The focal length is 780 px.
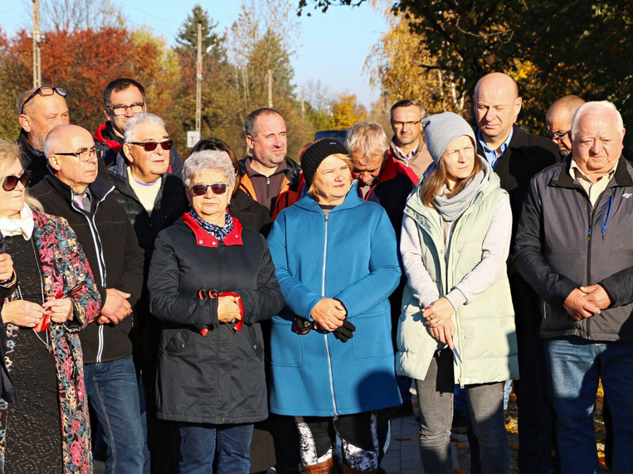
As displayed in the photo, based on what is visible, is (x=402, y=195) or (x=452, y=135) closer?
(x=452, y=135)

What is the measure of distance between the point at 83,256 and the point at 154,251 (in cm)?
39

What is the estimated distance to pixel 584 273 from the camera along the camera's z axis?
442 cm

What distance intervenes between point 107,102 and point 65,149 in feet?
6.66

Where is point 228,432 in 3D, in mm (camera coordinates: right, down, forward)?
(-502, 1114, 4452)

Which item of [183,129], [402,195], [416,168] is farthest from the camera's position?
[183,129]

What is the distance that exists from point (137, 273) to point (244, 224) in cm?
81

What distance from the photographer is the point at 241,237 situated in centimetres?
454

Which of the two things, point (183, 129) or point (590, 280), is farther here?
point (183, 129)

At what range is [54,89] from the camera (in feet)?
18.1

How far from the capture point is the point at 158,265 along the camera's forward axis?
172 inches

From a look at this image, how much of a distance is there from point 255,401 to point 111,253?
1.23 meters

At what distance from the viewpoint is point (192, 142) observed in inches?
1260

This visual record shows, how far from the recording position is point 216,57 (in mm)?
60682

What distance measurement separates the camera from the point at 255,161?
6223 millimetres

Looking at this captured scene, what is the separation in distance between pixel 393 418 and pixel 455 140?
323 cm

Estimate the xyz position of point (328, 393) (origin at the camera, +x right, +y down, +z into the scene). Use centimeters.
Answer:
(7, 92, 460)

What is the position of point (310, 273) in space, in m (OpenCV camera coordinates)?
(-0.04, 0.22, 4.73)

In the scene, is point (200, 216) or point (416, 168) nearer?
point (200, 216)

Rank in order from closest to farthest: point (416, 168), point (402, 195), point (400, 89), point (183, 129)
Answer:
point (402, 195) < point (416, 168) < point (400, 89) < point (183, 129)

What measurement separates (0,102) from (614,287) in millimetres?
32777

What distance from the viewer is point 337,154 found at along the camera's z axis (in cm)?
483

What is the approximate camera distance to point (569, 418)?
14.9ft
